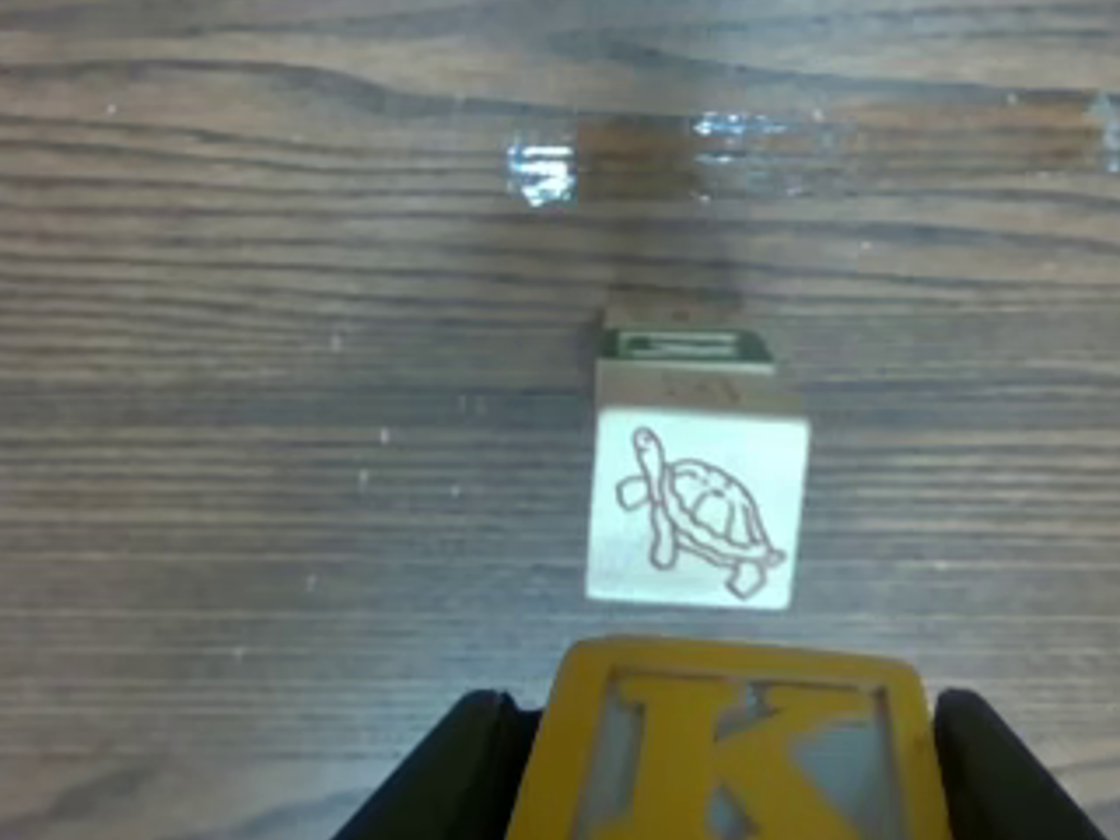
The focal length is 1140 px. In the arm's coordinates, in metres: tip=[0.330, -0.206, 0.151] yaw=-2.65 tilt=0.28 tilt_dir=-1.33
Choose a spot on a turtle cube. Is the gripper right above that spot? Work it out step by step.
Turtle cube: pixel (701, 418)
Going straight down, the gripper lands at: (682, 758)
Offset right in the picture: about 0.007 m
Offset up in the picture: about 0.013 m
Picture right, in the arm's axes = (cos(yaw), sin(yaw)) = (cos(-2.65), sin(-2.65)) = (-0.882, -0.472)
Picture up, in the arm's axes = (-sin(yaw), cos(yaw)) = (0.472, -0.882)
Move = offset right * picture right + offset up * picture up = 0.007 * (-0.882, -0.472) + 0.013 * (0.472, -0.882) = (0.000, -0.015) m
Goal = tip + move = (0.330, -0.206) + (0.000, -0.015) = (0.330, -0.221) m
Length of the move = sqrt(0.000^2 + (-0.015)^2) = 0.015 m
Lined up (within 0.02 m)? 0.015 < 0.02, so yes
